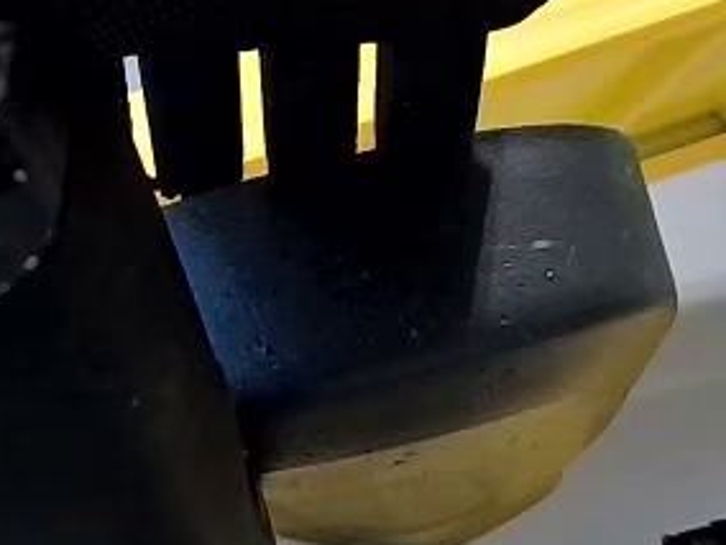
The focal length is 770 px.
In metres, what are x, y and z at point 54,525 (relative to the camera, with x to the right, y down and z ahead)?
(-0.029, 0.024, 0.069)

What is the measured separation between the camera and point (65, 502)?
0.07 metres

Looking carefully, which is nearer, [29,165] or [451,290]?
[29,165]

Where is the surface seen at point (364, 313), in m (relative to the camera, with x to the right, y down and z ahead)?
(0.000, 0.005, 0.091)

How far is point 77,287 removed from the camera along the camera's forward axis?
0.203 feet

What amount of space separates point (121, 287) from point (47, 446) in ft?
0.05

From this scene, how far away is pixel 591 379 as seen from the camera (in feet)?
0.33

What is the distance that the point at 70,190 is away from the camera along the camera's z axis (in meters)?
0.06

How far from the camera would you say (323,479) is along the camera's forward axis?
0.336 feet

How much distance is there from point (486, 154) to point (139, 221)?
5.2 cm

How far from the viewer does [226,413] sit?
82 mm

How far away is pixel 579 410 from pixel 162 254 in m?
0.06

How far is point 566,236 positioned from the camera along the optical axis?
3.96 inches

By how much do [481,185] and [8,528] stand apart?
0.07 meters

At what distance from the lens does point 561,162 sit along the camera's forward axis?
107 millimetres

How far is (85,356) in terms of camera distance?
0.06m

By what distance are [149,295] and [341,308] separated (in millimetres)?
29

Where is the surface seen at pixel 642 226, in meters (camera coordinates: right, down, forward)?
(0.035, -0.005, 0.107)
